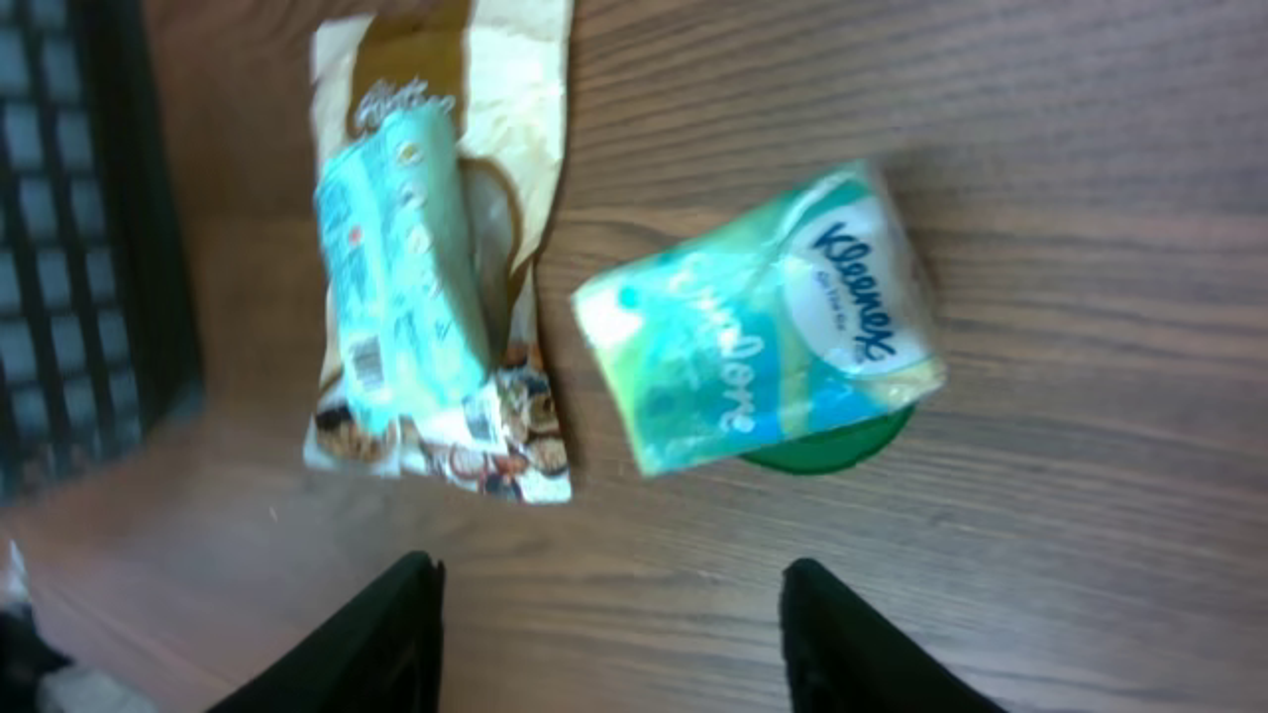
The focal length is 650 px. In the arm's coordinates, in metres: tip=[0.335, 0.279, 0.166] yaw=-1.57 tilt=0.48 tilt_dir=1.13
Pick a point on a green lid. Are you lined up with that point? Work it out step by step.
Green lid: pixel (821, 454)
Going straight down, the gripper lands at: (739, 451)
Gap right in the image ≈ 0.015 m
Gap up in the image ≈ -0.008 m
Image right, in the arm's axes = (cos(yaw), sin(yaw)) = (cos(-1.57), sin(-1.57)) = (0.001, -1.000)
Image up, in the arm's axes = (-sin(yaw), cos(yaw)) = (1.000, 0.001)
Move = gap right * image right + gap up * image up = 0.015 * (0.001, -1.000) + (-0.008) * (1.000, 0.001) = (-0.008, -0.015) m
Goal = tip + move = (0.335, 0.279) + (-0.008, -0.015) = (0.327, 0.264) m
Length of the move = sqrt((-0.008)^2 + (-0.015)^2) = 0.017 m
Lined up (within 0.02 m)? 0.017 < 0.02, so yes
